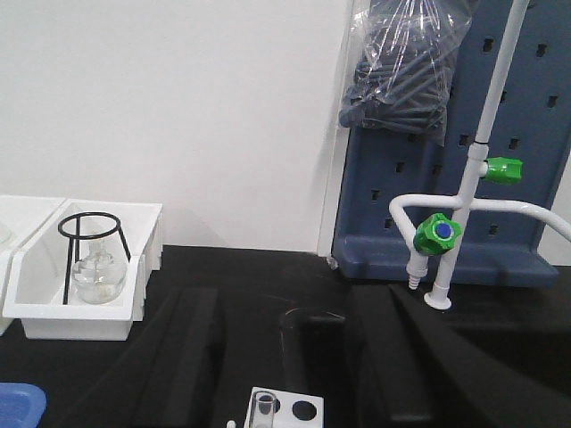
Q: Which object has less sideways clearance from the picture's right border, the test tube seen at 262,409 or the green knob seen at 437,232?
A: The green knob.
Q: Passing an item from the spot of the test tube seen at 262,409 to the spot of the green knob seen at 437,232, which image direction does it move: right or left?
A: Right.
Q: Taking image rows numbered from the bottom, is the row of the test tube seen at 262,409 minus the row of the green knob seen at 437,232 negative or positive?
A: Negative.
